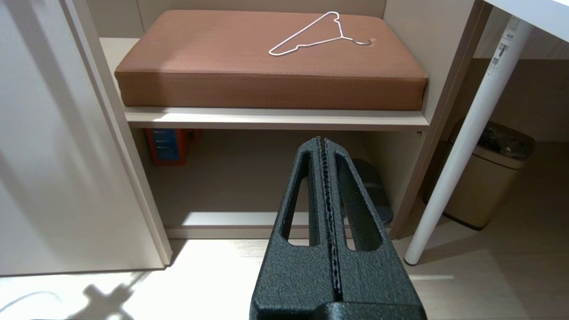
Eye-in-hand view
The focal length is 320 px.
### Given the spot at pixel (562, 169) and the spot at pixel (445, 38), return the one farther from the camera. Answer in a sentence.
Between the spot at pixel (562, 169) and the spot at pixel (445, 38), the more distant from the lens is the spot at pixel (562, 169).

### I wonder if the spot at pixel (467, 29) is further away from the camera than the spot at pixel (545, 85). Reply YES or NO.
NO

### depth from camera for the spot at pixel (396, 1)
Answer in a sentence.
The spot at pixel (396, 1) sits 90.8 centimetres from the camera.

